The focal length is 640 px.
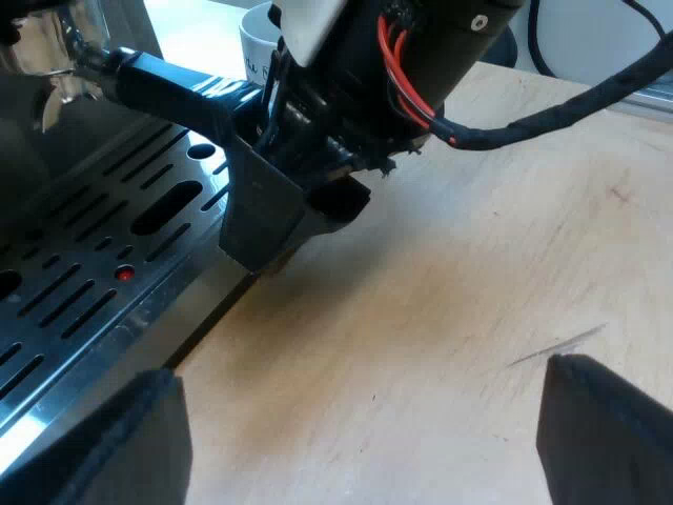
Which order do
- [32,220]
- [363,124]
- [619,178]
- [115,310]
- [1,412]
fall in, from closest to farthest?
[363,124] → [1,412] → [115,310] → [32,220] → [619,178]

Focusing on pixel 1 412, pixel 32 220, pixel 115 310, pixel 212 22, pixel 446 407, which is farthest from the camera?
pixel 212 22

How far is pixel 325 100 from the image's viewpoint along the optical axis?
24.5 cm

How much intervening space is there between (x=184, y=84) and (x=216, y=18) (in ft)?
1.577

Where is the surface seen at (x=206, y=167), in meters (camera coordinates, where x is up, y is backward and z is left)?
(0.065, -0.413, 0.090)

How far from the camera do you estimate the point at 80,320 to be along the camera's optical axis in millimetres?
326

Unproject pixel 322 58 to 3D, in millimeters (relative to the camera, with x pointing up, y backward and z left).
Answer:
(79, -240, 9)

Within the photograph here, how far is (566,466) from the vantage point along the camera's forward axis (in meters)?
0.108

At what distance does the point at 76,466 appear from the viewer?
83 mm

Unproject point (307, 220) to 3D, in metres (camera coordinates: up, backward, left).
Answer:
(0.020, -0.266, 0.016)

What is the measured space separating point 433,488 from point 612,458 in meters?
0.239

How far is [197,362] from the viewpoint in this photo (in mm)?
374

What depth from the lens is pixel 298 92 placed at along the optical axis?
9.77 inches

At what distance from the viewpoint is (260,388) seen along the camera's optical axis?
1.181 feet

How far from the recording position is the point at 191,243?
1.189 feet

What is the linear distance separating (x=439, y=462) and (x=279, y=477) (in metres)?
0.081

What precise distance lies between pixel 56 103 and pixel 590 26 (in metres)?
1.239

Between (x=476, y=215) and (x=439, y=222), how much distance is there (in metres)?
0.029

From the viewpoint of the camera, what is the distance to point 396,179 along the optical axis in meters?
0.497

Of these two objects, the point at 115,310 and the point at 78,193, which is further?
the point at 78,193

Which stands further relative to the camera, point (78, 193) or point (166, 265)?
point (78, 193)

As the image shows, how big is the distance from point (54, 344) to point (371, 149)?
0.183 m
